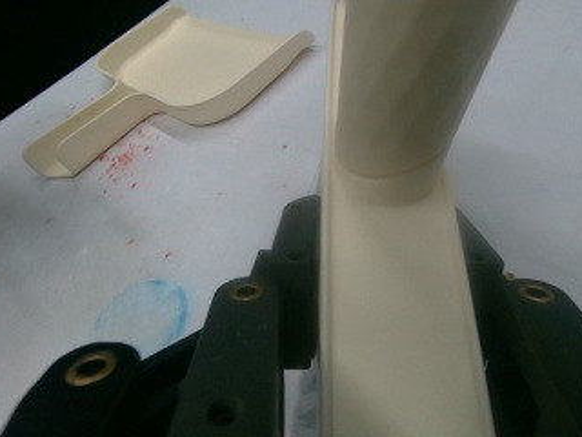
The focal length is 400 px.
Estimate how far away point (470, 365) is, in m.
0.066
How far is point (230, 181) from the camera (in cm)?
21.7
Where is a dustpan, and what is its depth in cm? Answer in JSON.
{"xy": [190, 68], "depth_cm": 30.5}
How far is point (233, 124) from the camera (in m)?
0.248
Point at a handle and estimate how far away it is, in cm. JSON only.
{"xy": [71, 144], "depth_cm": 25.2}
